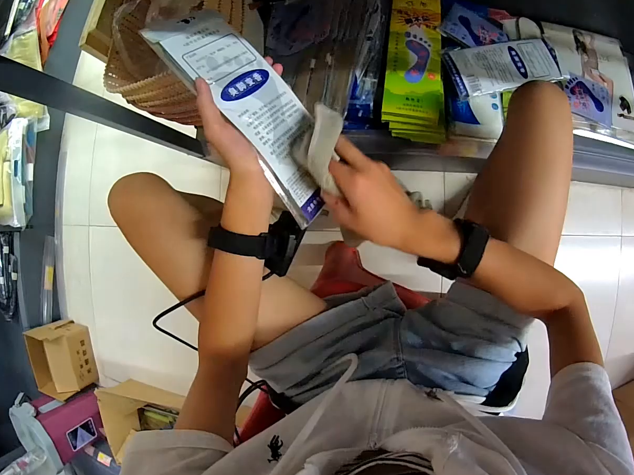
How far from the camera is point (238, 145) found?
0.936 feet

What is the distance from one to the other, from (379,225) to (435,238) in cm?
5.6

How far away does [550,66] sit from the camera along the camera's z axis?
0.44 meters

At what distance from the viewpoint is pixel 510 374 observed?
0.33 metres

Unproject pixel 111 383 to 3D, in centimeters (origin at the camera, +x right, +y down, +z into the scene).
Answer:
(-79.3, 56.0, 96.2)

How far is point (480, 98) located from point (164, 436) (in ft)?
2.06

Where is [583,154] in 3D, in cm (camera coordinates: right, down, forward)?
(53.9, -16.8, 47.4)

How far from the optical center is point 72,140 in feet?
3.26

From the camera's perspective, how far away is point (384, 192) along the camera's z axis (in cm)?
28.3

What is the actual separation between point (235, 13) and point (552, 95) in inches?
18.24

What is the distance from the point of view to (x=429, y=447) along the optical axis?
0.18 metres

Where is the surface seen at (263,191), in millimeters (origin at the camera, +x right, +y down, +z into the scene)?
(-53, -45, 314)

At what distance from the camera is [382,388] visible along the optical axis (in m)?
0.30

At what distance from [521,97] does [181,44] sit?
1.319 ft

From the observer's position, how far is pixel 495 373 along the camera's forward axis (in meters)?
0.32

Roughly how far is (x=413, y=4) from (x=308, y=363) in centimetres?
63.3

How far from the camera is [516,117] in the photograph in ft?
1.08
